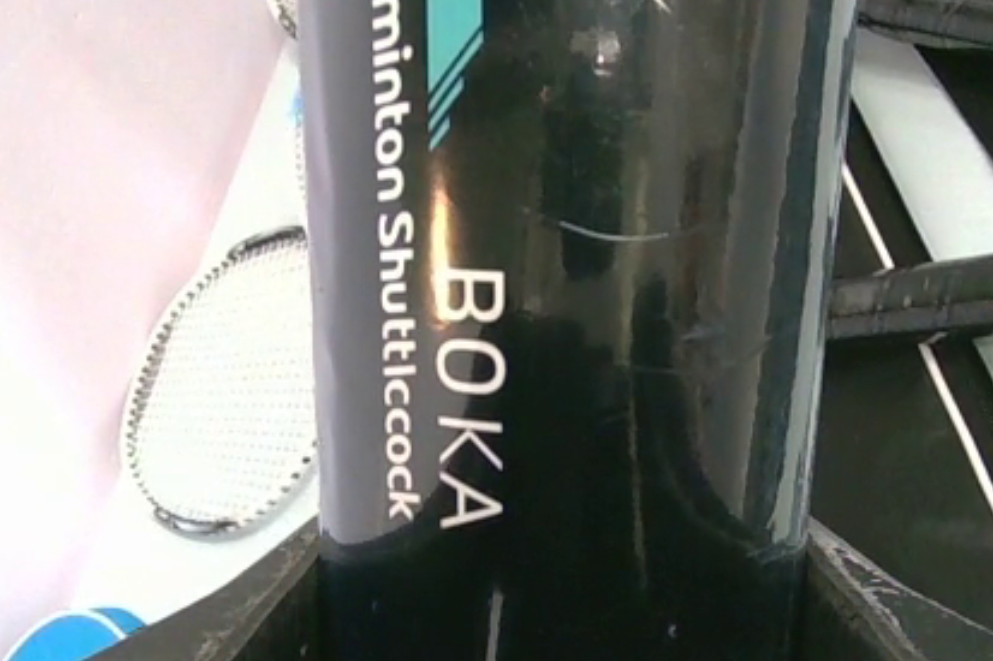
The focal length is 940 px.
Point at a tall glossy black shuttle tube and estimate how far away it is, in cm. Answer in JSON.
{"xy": [578, 49], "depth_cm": 8.6}
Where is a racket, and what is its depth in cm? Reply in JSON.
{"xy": [219, 433], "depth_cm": 57.1}
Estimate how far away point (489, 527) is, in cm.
9.8
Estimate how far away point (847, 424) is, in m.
0.321
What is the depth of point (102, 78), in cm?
60.8
